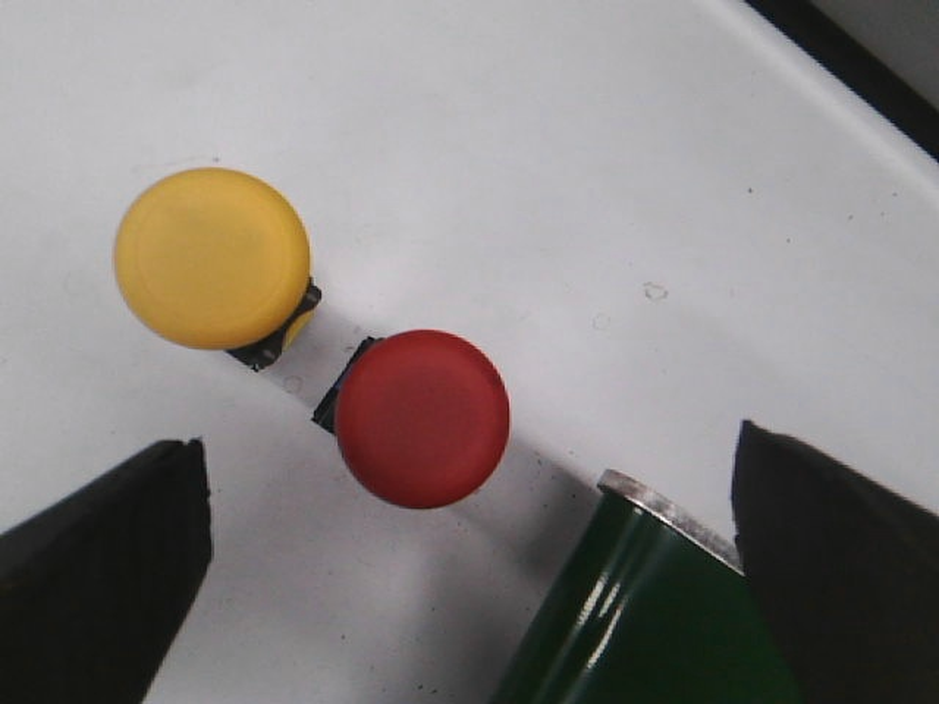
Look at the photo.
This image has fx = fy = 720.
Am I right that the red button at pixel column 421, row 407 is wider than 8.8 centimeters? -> no
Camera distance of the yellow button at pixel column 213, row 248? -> 15.0 centimeters
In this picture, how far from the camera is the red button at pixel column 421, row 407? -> 15.6 centimeters
